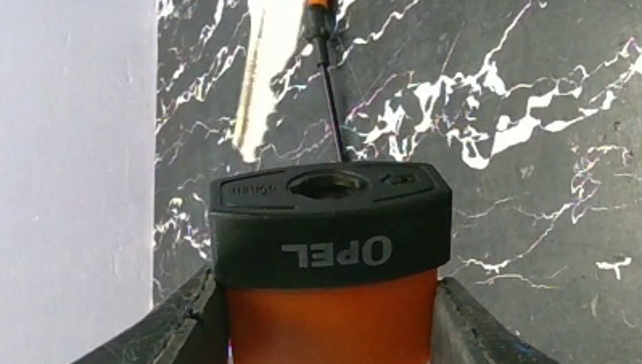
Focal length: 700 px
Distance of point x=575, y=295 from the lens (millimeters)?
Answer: 294 millimeters
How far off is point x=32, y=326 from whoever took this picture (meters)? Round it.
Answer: 0.69 meters
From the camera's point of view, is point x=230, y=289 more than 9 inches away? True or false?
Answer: False
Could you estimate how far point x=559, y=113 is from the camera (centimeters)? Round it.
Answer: 31 centimeters
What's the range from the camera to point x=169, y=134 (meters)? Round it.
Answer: 0.75 meters
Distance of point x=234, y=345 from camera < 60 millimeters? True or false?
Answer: False
